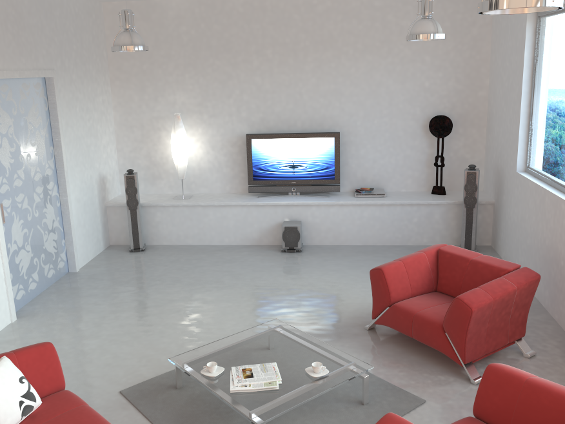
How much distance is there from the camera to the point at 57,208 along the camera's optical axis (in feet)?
23.3

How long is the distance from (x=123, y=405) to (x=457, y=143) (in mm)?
5946

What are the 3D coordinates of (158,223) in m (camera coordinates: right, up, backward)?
(-1.81, -0.17, -8.37)

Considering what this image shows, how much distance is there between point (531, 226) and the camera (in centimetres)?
632

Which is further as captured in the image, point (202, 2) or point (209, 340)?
point (202, 2)

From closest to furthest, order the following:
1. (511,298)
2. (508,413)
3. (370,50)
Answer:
(508,413) < (511,298) < (370,50)

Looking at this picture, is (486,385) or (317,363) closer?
(486,385)

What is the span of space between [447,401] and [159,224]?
521 cm

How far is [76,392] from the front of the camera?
4593mm

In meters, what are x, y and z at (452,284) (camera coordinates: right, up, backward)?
(1.58, -0.67, -5.35)

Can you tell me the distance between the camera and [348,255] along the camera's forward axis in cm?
775

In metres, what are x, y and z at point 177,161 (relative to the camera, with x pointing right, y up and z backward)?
(-1.54, 0.75, -8.33)

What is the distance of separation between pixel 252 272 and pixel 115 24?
423 centimetres

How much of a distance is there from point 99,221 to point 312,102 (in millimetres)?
3514

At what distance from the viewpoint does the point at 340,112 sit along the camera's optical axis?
8.33 meters

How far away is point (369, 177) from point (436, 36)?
3.29 meters

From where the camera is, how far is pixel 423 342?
4895 mm

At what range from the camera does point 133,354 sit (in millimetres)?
5180

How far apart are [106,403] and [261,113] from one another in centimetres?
509

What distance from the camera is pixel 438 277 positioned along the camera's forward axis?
549 cm

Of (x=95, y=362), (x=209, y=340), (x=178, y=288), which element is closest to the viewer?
(x=95, y=362)

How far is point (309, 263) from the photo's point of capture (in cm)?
747

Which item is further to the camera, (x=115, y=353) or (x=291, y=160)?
(x=291, y=160)
